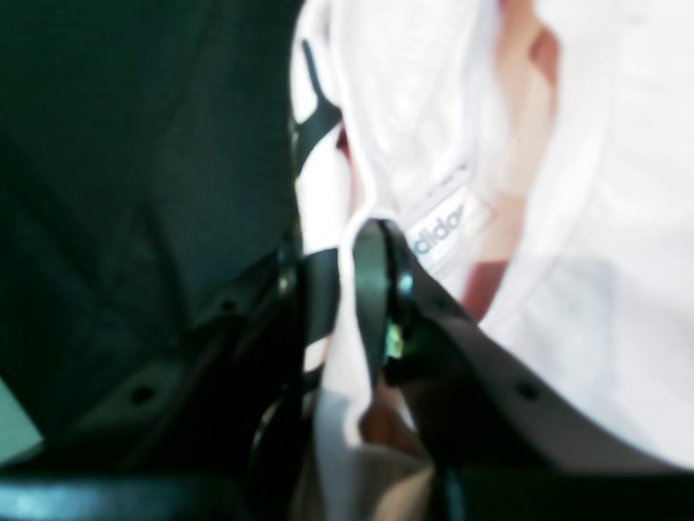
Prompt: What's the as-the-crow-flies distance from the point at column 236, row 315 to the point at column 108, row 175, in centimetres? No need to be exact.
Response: 16

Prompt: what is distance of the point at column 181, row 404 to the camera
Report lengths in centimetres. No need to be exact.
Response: 6

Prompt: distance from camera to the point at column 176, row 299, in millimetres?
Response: 192

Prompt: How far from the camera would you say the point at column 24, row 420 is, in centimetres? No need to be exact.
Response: 27

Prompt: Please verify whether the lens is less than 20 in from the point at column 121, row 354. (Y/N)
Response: Y

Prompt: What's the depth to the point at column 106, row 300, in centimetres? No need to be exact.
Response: 22

